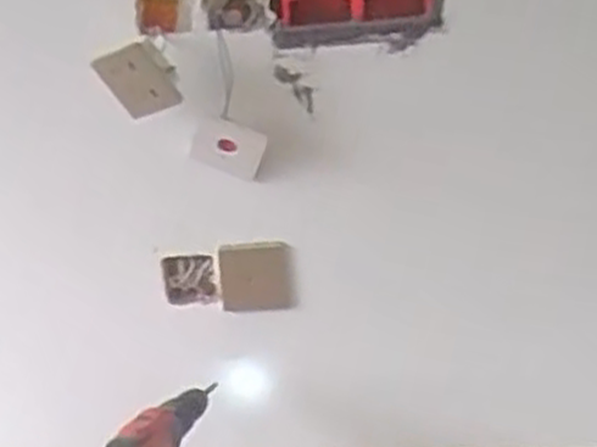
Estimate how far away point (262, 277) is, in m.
1.210
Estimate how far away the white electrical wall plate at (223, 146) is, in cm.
115.7
